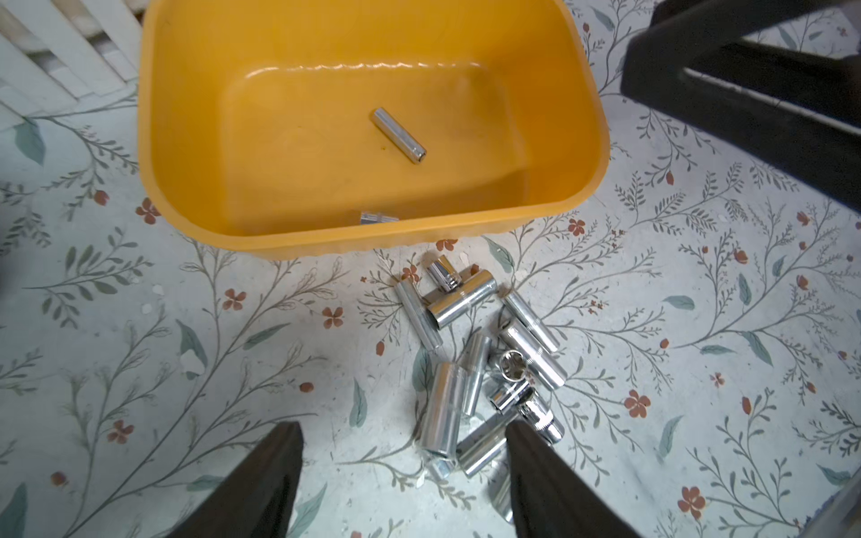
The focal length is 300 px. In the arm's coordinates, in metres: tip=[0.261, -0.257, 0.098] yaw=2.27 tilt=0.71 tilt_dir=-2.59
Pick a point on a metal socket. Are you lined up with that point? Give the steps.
Metal socket: at (455, 303)
Spot straight below the gripper: (393, 391)
Error right in the image ~ 0.039 m
Error up in the image ~ 0.051 m
Image right, in the arm's axes = (cos(yaw), sin(yaw)) = (cos(2.27), sin(2.27)) = (-0.644, 0.765)
Image up, in the arm's axes = (-sin(yaw), cos(yaw)) = (-0.765, -0.644)
Move = error right * image right + error up * image up = 0.039 * (-0.644, 0.765) + 0.051 * (-0.765, -0.644) = (-0.064, -0.003) m
Target = tip + move = (0.261, -0.257) + (-0.064, -0.003) = (0.197, -0.260) m
Length of the move = sqrt((-0.064)**2 + (-0.003)**2) = 0.064 m
Lined up (within 0.02 m)? 0.064 >= 0.02, so no
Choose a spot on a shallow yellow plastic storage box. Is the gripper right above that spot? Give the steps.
Shallow yellow plastic storage box: at (267, 158)
Spot straight below the gripper: (393, 391)
Error right in the image ~ -0.088 m
Error up in the image ~ 0.143 m
Image right, in the arm's axes = (cos(yaw), sin(yaw)) = (cos(2.27), sin(2.27)) = (-0.644, 0.765)
Image up, in the arm's axes = (-sin(yaw), cos(yaw)) = (-0.765, -0.644)
Move = error right * image right + error up * image up = -0.088 * (-0.644, 0.765) + 0.143 * (-0.765, -0.644) = (-0.053, -0.159) m
Target = tip + move = (0.261, -0.257) + (-0.053, -0.159) = (0.208, -0.416) m
Length of the move = sqrt((-0.053)**2 + (-0.159)**2) = 0.168 m
Lined up (within 0.02 m)? 0.168 >= 0.02, so no
